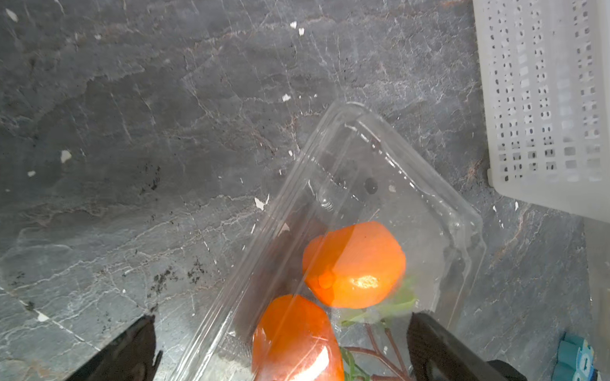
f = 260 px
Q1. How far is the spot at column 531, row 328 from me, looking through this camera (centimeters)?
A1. Close to 35.0cm.

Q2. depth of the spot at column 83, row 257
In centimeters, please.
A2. Roughly 13.0cm from the viewpoint.

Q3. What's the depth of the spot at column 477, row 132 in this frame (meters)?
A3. The spot at column 477, row 132 sits about 0.302m away.

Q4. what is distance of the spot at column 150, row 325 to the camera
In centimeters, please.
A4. Somewhere near 9.0cm.

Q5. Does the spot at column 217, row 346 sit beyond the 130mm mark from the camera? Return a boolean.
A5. true

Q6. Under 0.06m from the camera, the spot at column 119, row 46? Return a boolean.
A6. false

